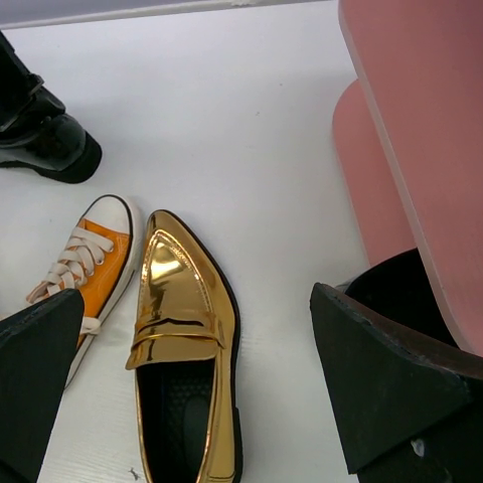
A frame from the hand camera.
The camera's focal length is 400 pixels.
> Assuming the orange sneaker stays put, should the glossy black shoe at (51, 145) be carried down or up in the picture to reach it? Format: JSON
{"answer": "down"}
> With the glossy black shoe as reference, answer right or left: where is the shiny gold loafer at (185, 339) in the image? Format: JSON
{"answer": "right"}
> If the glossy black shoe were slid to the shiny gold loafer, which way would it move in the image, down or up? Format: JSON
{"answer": "down"}
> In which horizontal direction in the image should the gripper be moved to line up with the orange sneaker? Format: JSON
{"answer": "left"}
